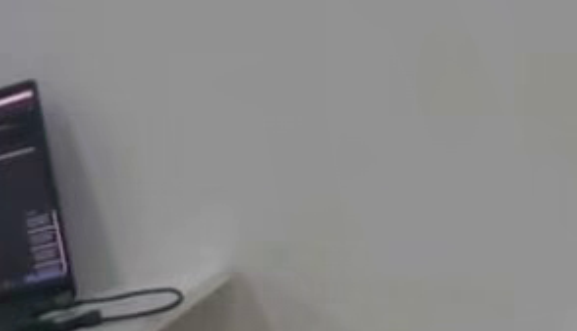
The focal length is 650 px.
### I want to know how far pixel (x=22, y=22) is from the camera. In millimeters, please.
853 mm

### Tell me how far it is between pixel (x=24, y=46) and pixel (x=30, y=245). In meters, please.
0.243 m

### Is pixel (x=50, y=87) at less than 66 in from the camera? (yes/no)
yes

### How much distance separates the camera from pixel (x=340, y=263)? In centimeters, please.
74.1 cm

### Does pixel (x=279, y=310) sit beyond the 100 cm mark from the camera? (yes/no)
no

